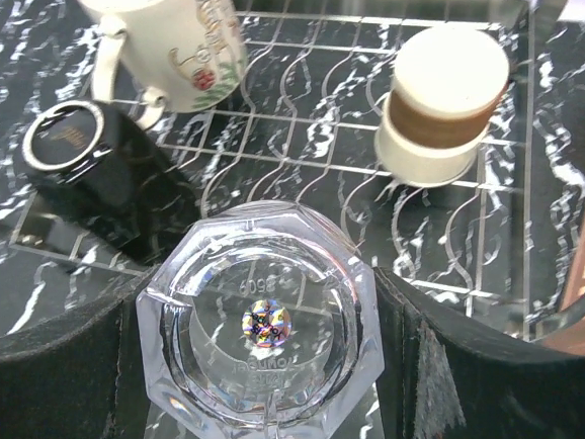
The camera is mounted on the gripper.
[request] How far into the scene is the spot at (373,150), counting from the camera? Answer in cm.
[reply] approximately 37.2 centimeters
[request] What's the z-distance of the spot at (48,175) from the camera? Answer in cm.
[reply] approximately 21.4 centimeters
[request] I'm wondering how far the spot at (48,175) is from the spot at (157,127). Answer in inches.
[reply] approximately 8.7 inches
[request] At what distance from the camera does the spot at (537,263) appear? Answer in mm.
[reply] approximately 310 millimeters
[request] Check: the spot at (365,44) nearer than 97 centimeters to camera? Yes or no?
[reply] yes
